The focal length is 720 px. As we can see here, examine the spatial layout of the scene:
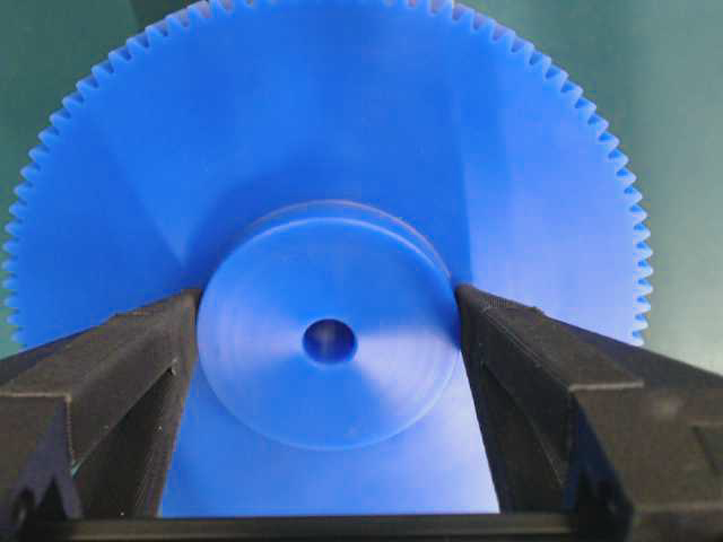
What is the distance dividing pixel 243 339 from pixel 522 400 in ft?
0.207

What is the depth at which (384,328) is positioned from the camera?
15.4 cm

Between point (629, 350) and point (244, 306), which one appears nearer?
point (629, 350)

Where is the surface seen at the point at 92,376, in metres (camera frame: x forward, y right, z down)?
(0.106, -0.038, 0.016)

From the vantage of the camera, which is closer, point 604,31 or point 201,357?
point 201,357

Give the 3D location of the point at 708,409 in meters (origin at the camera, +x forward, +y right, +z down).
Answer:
(0.091, 0.046, 0.018)

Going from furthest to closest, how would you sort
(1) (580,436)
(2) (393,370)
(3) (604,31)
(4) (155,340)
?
1. (3) (604,31)
2. (2) (393,370)
3. (4) (155,340)
4. (1) (580,436)

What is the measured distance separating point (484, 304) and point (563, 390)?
42mm

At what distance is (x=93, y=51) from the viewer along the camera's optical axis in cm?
25.6

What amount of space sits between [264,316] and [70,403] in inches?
2.35

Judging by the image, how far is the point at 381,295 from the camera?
0.152m

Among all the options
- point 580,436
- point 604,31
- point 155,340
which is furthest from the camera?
point 604,31

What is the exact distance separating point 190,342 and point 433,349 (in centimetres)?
5.2

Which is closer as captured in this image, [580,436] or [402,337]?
[580,436]

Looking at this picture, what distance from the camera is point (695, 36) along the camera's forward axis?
0.242 m

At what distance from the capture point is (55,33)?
25.5cm

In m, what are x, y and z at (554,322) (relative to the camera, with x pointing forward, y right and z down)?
(0.129, 0.037, 0.010)

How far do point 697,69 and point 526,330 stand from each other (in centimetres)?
17.0

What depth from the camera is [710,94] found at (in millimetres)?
249

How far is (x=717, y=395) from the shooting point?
0.302 ft

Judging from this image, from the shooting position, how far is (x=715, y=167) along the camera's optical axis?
25.8cm

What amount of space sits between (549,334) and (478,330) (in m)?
0.022

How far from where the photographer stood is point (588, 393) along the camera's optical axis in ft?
0.320
